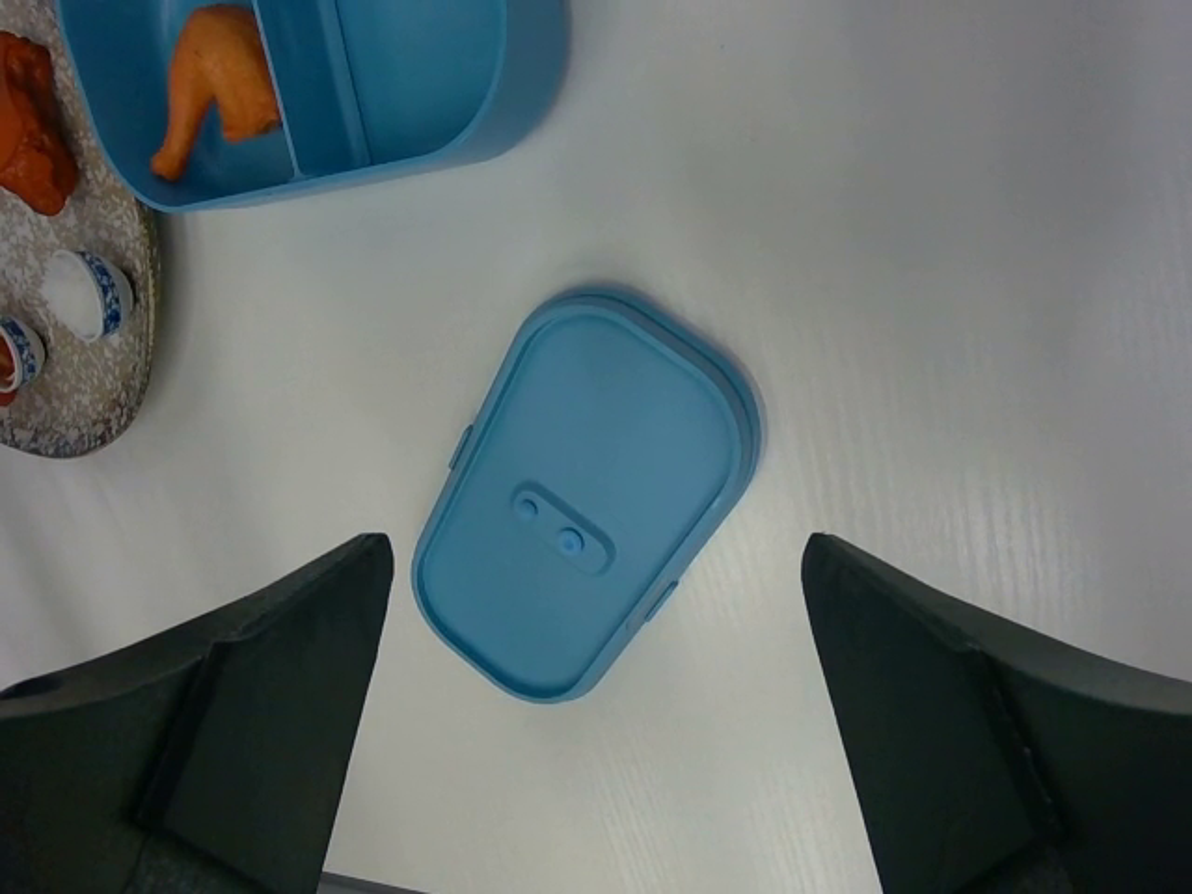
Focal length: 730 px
**To look directly at the round speckled grey plate near (84,399), should a person facing the camera head-on turn left or right?**
right

**Moving the round speckled grey plate near (84,399) which way, right or left, would make it less off-centre in the picture?**
right

